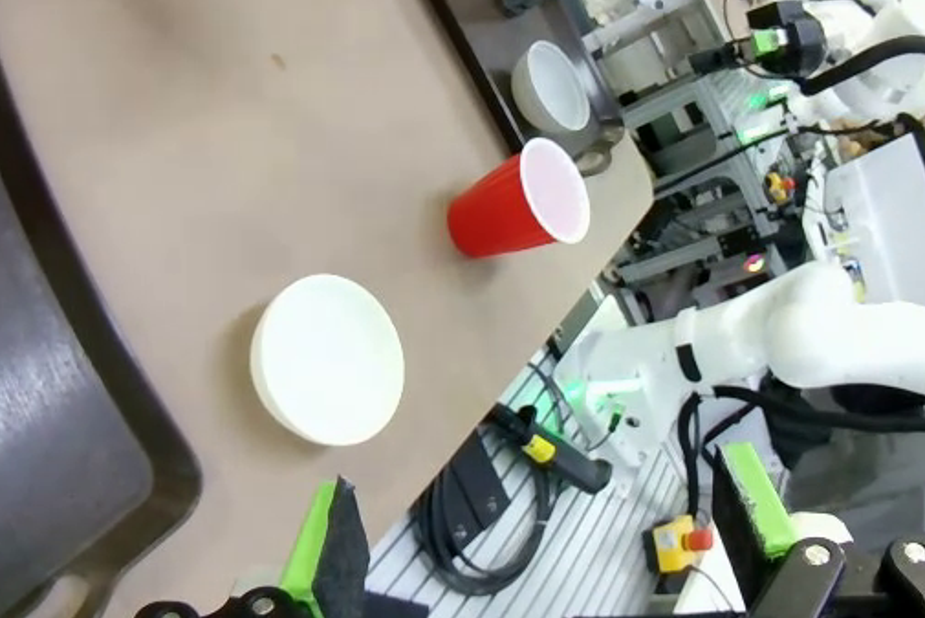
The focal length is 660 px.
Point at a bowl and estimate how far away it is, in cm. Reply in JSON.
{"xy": [548, 90], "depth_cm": 74.4}
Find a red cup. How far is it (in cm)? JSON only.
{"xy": [532, 204], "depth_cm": 54.4}
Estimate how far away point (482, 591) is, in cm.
67.1
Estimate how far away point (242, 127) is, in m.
0.471
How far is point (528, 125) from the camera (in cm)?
76.7
